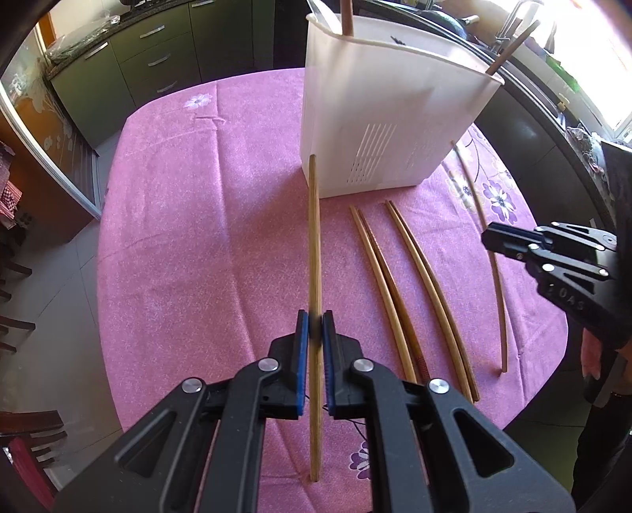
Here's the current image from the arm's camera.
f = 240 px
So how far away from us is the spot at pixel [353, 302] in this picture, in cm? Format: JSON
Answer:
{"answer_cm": 20.0}
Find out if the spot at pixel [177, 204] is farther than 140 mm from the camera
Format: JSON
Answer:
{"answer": true}
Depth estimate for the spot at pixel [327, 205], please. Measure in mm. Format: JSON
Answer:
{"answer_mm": 229}
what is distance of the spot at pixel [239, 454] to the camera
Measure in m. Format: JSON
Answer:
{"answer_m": 0.042}
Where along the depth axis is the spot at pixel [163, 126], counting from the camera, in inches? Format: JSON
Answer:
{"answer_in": 9.9}
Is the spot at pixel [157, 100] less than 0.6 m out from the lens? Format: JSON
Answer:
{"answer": true}
